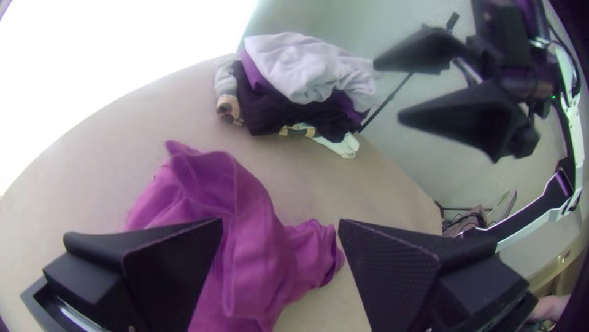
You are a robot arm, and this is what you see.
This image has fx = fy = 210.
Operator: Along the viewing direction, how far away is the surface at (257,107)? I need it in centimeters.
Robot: About 30.6 cm.
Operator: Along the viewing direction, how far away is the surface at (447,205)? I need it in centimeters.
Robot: About 170.4 cm.
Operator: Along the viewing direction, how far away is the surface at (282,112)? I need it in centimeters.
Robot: About 31.6 cm.
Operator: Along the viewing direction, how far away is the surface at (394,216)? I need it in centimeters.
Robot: About 38.1 cm.
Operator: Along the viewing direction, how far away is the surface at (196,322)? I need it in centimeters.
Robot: About 14.2 cm.
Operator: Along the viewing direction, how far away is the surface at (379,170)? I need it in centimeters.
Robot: About 44.9 cm.
